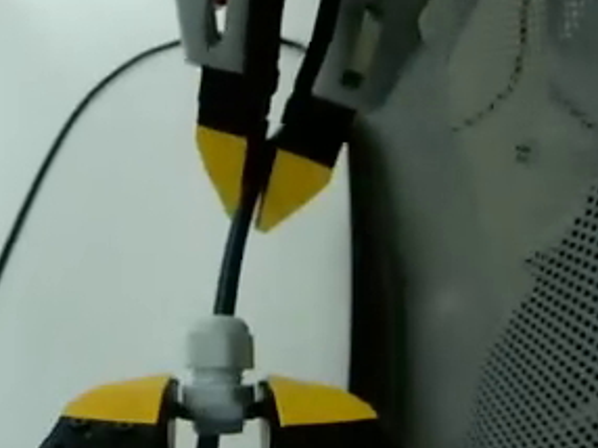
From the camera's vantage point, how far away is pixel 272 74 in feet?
0.469

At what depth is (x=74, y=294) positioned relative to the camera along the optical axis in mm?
259

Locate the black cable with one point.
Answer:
(237, 245)

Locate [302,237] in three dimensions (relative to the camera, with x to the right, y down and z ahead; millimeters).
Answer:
(2, 8, 261)

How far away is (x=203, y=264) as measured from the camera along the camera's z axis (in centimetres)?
26.1

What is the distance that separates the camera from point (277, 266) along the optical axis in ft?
0.830

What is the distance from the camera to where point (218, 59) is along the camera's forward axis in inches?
5.16

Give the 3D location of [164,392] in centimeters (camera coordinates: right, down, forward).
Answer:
(-3.1, 4.1, 9.7)

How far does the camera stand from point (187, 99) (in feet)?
1.139

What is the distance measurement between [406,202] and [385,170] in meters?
0.027

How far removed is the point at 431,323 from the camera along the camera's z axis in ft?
0.734

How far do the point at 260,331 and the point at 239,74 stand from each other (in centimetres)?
14.4

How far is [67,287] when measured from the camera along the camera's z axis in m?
0.263

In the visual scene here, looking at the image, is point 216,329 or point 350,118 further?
point 350,118

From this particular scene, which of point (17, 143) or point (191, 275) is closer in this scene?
point (191, 275)

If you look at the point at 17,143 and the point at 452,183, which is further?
the point at 17,143

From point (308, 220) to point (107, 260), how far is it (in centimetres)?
13.3

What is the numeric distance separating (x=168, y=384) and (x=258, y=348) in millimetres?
129
